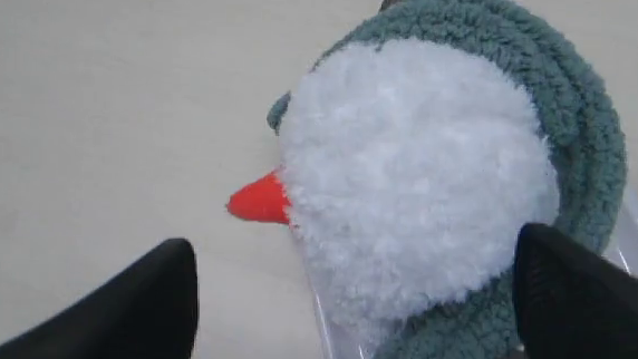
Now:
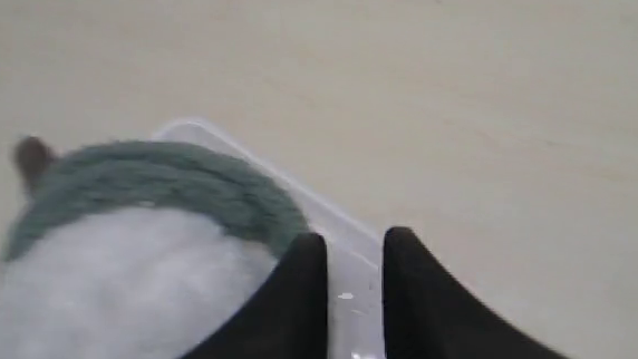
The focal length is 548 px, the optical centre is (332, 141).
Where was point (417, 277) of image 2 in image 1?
on the gripper
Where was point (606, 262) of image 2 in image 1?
out of view
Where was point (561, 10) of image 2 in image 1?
out of view
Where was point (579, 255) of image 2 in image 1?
out of view
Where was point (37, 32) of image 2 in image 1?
out of view
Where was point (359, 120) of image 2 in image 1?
hidden
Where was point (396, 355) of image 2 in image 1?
on the gripper
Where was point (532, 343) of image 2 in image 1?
on the gripper
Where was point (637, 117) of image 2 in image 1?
out of view
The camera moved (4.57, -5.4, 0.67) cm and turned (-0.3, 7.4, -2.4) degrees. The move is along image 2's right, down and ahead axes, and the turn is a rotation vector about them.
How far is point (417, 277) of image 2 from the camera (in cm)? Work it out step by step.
Same point in image 1: it moves with the camera, so can't triangulate
Depth by eye ≈ 9.2 cm
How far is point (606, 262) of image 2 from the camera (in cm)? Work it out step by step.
Same point in image 1: out of view, so can't triangulate
Depth by eye ≈ 34.9 cm
